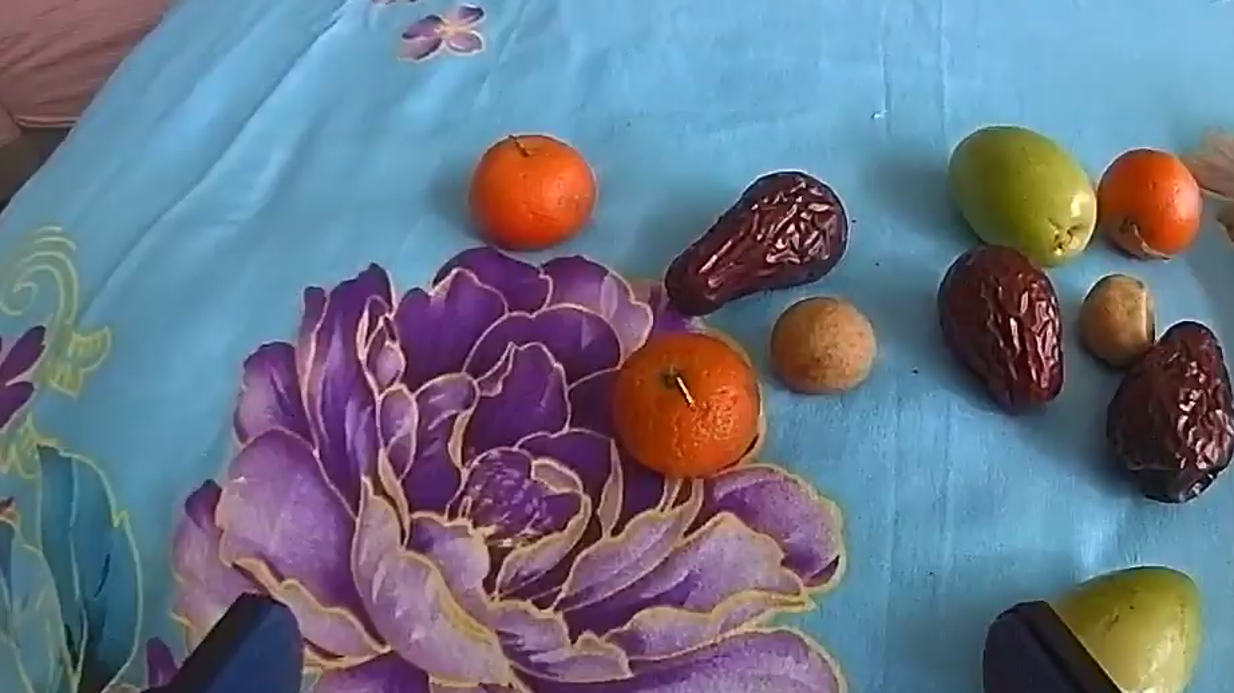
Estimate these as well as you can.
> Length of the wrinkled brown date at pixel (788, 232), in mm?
It's about 52 mm long.
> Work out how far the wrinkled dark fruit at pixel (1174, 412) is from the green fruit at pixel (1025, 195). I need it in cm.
Looks like 8.0 cm.
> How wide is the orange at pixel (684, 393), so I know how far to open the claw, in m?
Close to 0.036 m.
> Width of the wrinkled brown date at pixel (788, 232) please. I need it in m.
About 0.027 m across.
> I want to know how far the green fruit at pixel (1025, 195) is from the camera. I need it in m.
Estimated at 0.220 m.
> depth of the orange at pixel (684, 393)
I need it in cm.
I'd say 19.2 cm.
